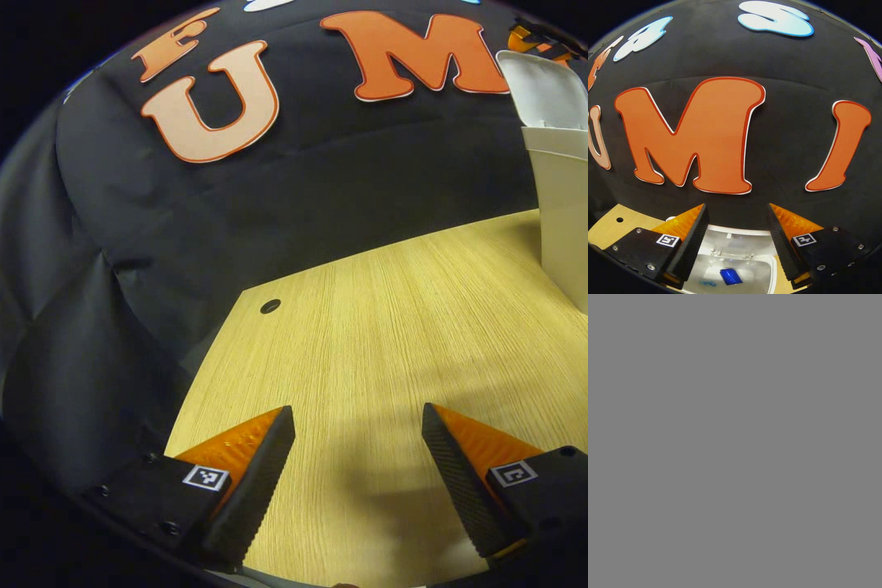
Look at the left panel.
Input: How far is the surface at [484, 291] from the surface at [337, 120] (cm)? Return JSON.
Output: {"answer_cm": 39.4}
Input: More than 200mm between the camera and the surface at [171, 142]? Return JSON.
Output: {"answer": true}
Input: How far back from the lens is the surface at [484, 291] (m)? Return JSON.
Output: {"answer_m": 0.288}
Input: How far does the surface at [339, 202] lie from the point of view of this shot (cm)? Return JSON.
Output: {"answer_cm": 44.5}
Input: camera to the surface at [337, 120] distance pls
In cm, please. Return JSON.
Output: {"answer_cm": 34.3}
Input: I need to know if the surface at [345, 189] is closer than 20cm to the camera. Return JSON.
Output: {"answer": false}
